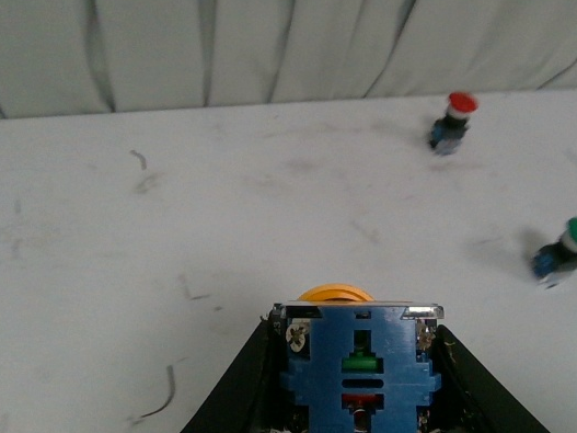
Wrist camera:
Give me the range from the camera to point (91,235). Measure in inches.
16.6 inches
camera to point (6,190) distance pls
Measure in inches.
17.5 inches
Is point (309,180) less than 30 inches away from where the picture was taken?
yes
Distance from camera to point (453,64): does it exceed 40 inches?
no
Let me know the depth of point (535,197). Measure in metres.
0.536 metres
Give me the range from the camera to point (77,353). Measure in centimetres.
34.5 centimetres
